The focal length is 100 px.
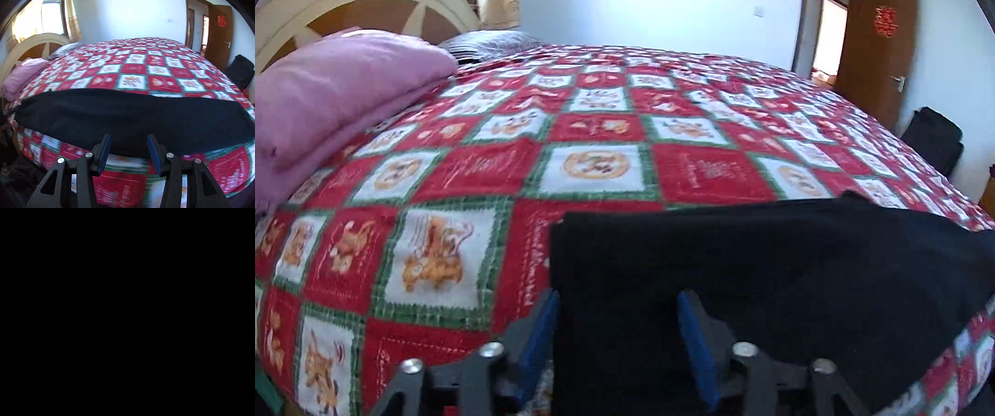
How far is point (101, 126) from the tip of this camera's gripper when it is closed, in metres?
0.077

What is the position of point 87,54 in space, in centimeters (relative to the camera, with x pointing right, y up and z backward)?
(-31.4, 43.1, -62.5)

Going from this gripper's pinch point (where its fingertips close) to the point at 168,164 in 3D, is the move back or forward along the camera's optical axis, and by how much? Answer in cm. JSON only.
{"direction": "back", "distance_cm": 6.4}

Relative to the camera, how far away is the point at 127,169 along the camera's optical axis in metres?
0.129

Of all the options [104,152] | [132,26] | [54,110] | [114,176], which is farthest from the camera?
[132,26]

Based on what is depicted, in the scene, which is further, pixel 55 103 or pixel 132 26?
pixel 132 26

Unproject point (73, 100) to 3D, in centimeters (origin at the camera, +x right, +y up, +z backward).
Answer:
(-15.2, 2.5, -23.7)

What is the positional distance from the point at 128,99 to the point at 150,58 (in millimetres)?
340

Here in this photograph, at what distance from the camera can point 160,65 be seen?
1.253 ft

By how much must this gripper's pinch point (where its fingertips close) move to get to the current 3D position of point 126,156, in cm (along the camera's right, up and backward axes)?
(-0.4, -3.7, -1.5)

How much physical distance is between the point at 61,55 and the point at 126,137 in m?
1.397

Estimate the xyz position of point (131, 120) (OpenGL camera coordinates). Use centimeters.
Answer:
(0.6, -1.8, -18.2)

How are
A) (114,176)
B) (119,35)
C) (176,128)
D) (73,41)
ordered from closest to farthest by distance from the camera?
1. (114,176)
2. (176,128)
3. (73,41)
4. (119,35)

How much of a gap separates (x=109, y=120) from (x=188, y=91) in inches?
8.61

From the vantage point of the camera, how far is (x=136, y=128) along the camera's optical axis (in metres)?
0.169

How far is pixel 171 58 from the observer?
1.451 feet

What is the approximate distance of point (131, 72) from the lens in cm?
32.9

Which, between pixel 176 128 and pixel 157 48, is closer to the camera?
pixel 176 128

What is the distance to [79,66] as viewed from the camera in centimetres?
47.0

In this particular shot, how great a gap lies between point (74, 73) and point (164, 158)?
50.2 centimetres

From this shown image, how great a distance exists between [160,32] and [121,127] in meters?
2.417

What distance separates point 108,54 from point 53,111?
1.601 ft

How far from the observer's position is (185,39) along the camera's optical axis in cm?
158.6

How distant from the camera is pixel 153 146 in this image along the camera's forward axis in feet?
0.300

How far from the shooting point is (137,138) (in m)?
0.157

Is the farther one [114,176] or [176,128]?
[176,128]

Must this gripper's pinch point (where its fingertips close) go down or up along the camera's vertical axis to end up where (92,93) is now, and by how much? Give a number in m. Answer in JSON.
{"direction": "up", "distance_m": 0.080}
